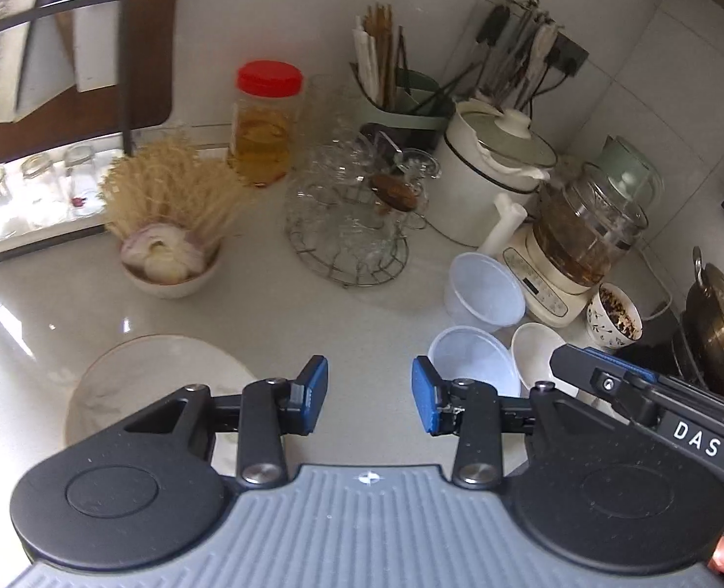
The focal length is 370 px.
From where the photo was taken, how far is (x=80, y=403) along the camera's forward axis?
0.771ft

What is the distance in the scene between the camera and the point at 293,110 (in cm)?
45.1

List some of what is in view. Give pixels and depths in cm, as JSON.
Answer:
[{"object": "pale speckled stone counter", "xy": [254, 310], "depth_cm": 39.4}, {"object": "white ceramic bowl", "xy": [173, 278], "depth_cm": 30.7}]

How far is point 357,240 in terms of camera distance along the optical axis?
0.394 m

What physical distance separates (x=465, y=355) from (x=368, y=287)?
0.481 feet

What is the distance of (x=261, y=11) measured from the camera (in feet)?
1.213

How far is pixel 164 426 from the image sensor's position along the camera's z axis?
79 mm

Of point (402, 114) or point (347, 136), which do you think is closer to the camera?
point (347, 136)

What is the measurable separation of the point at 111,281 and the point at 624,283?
0.961 metres

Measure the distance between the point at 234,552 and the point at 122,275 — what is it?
412mm

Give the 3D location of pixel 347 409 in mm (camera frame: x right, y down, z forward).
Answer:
(-15, 117, 359)

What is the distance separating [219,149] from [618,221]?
619 mm

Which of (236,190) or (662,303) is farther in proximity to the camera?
(662,303)

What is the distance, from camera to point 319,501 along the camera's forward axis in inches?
2.14

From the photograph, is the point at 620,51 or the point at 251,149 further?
the point at 620,51

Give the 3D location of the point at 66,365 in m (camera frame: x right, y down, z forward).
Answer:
(-0.299, 0.076, 0.277)

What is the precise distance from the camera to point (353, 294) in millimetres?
449

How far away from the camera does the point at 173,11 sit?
28.8 cm
